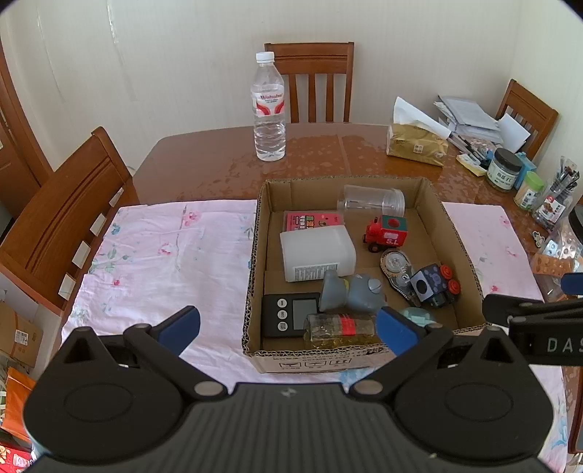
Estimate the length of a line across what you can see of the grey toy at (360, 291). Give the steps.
Physical span ≈ 6.3 cm
Endpoints: (321, 290), (382, 292)
Apparent span = √((382 − 321)² + (292 − 290)²) = 61 px
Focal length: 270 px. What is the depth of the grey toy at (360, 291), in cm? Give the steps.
Distance from the camera = focal length × physical span / apparent span = 270 × 6.3 / 61 = 27.9 cm
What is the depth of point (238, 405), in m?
0.05
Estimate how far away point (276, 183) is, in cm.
37.9
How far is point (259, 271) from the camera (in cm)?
30.4
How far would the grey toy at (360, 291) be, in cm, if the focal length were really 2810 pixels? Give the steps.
Distance from the camera = focal length × physical span / apparent span = 2810 × 6.3 / 61 = 290.2 cm
